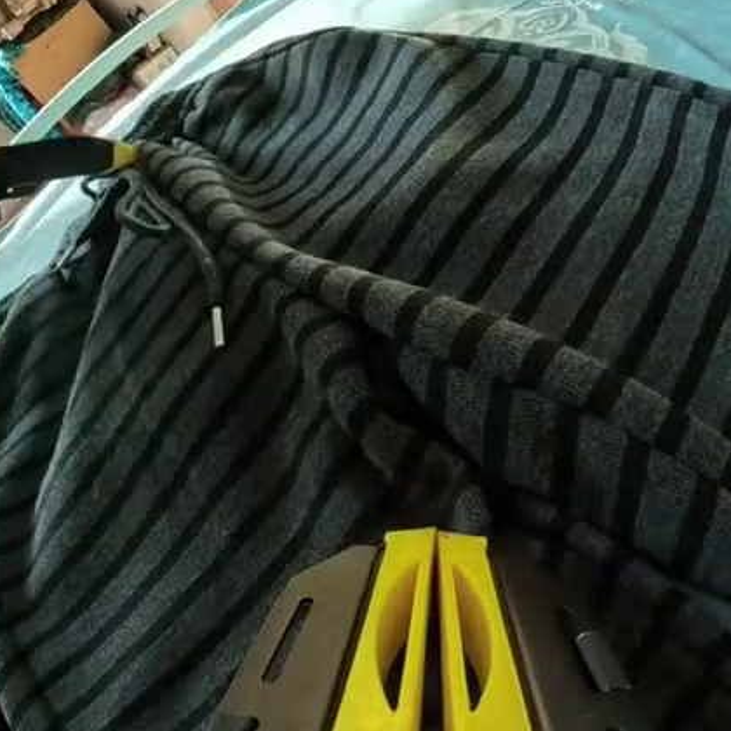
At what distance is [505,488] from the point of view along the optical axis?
0.132 metres

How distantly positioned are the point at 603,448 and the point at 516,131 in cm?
16.1

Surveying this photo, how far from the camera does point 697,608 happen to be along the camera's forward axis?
0.093 metres

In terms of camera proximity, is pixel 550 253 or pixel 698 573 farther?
pixel 550 253

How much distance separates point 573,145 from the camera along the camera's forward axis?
203 mm

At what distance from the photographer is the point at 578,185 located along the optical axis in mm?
189

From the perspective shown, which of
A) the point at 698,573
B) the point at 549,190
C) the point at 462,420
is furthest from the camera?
the point at 549,190

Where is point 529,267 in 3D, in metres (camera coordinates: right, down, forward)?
(0.056, -0.037, 0.171)

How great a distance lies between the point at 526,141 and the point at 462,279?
85 millimetres

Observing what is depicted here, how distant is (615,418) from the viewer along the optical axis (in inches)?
4.65

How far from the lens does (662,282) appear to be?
0.153 metres

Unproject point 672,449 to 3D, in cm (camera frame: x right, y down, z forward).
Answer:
(7.9, 1.7, 11.0)

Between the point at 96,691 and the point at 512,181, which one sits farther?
the point at 512,181

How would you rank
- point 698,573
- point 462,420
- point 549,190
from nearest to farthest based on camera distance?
point 698,573 → point 462,420 → point 549,190

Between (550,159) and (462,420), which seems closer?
(462,420)

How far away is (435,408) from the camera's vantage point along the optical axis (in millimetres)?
143

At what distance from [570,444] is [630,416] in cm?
1.8

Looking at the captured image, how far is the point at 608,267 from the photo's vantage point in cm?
16.2

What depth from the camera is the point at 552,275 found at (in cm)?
16.6

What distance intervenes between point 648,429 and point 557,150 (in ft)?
0.469

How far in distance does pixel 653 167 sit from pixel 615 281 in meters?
0.074

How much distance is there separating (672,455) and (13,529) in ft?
0.885

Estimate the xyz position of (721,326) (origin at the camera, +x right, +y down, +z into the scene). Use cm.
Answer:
(11.5, -2.2, 14.0)
